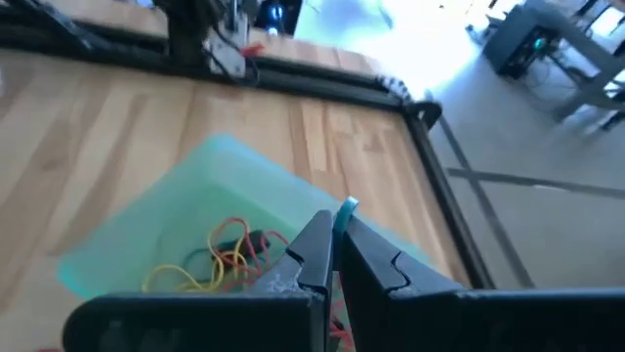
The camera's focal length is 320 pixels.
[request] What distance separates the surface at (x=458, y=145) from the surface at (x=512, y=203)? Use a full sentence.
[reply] The surface at (x=512, y=203) lies at a distance from the surface at (x=458, y=145) of about 0.48 metres.
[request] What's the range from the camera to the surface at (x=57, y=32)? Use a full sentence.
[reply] The camera's distance to the surface at (x=57, y=32) comes out to 0.40 metres.
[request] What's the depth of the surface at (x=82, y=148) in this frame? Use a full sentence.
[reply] The camera sees the surface at (x=82, y=148) at a depth of 0.35 metres.
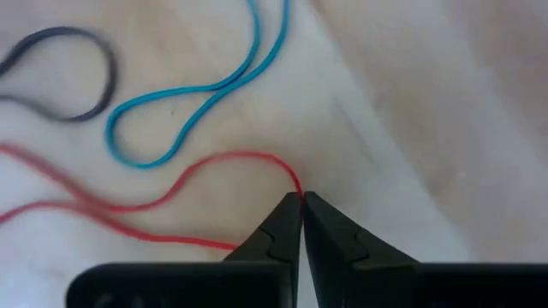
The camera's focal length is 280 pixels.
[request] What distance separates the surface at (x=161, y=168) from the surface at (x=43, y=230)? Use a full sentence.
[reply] The surface at (x=43, y=230) lies at a distance from the surface at (x=161, y=168) of about 0.05 metres.
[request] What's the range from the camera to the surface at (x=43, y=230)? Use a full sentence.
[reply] The camera's distance to the surface at (x=43, y=230) comes out to 0.10 metres.
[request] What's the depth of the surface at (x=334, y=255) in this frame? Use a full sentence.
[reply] The camera sees the surface at (x=334, y=255) at a depth of 0.07 metres.
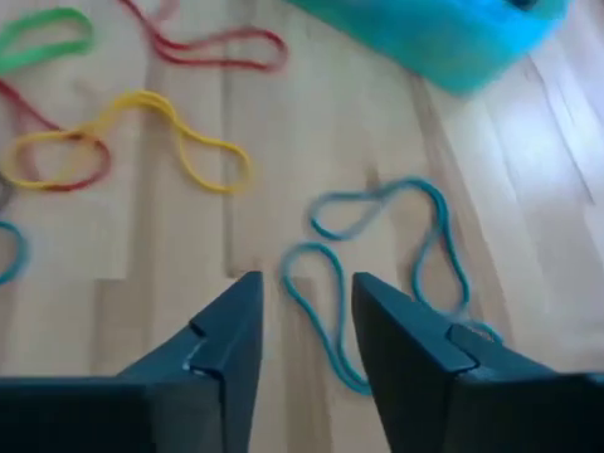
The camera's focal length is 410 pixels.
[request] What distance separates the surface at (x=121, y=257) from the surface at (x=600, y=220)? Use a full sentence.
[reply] The surface at (x=600, y=220) lies at a distance from the surface at (x=121, y=257) of about 0.28 metres.
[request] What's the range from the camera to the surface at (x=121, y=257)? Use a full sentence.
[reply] The camera's distance to the surface at (x=121, y=257) comes out to 0.18 metres.
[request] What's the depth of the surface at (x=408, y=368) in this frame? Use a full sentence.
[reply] The camera sees the surface at (x=408, y=368) at a depth of 0.08 metres.
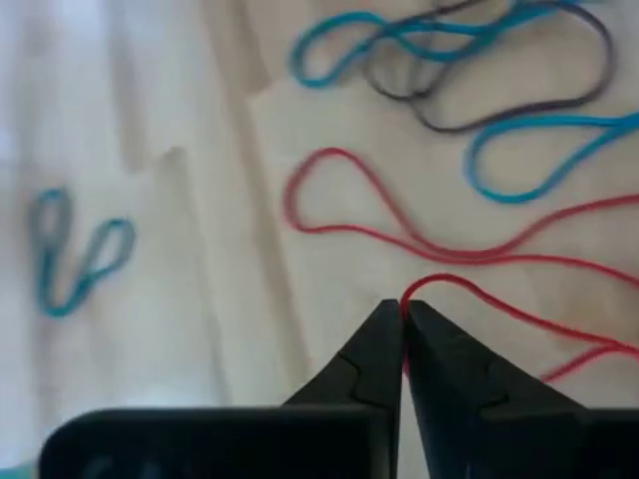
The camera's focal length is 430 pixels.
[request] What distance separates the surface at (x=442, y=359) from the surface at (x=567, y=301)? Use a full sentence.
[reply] The surface at (x=567, y=301) lies at a distance from the surface at (x=442, y=359) of about 0.08 metres.
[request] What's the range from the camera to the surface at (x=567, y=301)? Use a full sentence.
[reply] The camera's distance to the surface at (x=567, y=301) comes out to 0.12 metres.
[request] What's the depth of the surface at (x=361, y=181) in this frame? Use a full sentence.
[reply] The camera sees the surface at (x=361, y=181) at a depth of 0.17 metres.
